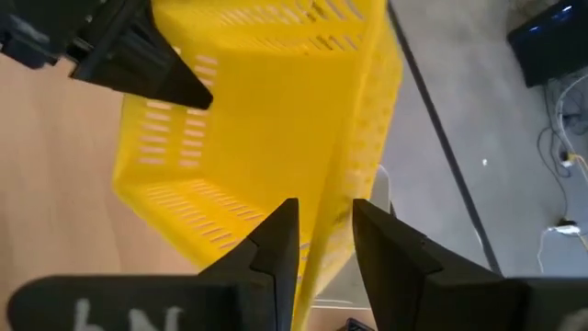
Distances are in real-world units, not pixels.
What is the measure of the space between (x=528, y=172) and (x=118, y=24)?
2.243m

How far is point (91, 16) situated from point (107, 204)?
0.284 meters

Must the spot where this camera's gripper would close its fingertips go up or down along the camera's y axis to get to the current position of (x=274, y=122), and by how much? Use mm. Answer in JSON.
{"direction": "up", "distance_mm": 46}

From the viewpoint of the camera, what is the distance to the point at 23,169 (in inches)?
13.36

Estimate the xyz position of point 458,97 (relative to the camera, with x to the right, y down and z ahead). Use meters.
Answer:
(0.961, -0.393, 1.738)

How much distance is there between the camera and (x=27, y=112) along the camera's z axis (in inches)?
13.91

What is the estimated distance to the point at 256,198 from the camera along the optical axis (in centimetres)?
20.2

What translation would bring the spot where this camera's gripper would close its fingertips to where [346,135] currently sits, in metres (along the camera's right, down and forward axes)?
(0.007, -0.029, -0.007)

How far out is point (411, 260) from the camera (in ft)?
0.210

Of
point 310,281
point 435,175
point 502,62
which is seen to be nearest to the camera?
point 310,281

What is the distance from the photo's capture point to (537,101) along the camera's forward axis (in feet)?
6.534

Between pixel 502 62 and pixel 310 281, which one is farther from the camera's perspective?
pixel 502 62

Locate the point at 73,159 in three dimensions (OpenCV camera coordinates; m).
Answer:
(-0.269, -0.007, 0.360)

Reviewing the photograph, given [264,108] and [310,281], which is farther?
[264,108]

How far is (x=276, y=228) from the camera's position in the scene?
0.080 m

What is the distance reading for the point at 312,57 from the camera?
17.6 cm

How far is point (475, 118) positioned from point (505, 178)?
39.2 centimetres

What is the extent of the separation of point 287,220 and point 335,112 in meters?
0.097

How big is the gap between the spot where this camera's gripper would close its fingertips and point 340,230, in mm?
11

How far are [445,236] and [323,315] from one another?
1.288 m

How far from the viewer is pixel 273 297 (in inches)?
2.44

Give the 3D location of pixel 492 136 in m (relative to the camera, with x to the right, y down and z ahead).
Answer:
(1.179, -0.170, 1.762)

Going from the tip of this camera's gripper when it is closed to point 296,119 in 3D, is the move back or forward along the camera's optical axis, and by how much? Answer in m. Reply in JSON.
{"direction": "forward", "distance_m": 0.075}

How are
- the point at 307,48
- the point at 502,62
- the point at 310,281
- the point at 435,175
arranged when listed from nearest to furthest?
the point at 310,281 < the point at 307,48 < the point at 435,175 < the point at 502,62

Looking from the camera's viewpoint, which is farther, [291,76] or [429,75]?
[429,75]

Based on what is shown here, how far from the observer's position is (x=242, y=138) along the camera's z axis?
0.687ft

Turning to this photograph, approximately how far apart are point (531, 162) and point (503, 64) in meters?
0.662
